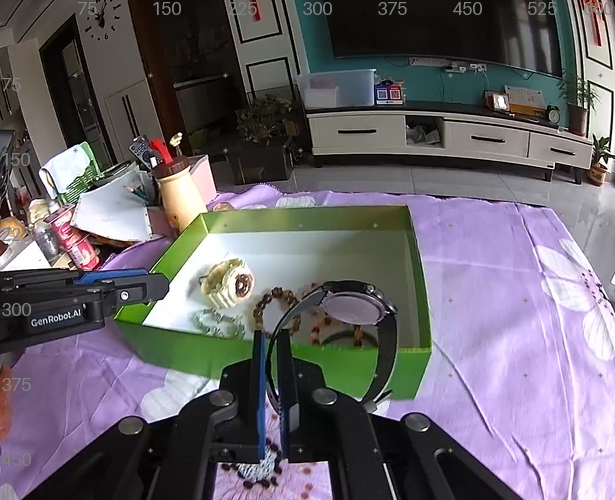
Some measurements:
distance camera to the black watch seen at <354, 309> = 0.135 metres
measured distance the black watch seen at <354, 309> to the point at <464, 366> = 0.175 metres
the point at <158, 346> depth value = 0.237 metres
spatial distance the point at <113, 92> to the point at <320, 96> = 2.118 metres
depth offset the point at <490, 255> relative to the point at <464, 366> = 0.119 metres
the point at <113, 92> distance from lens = 2.170 metres
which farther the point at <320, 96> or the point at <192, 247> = the point at <320, 96>
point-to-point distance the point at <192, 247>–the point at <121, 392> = 0.205 metres
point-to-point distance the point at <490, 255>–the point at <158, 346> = 0.408 metres
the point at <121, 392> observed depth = 0.240 metres
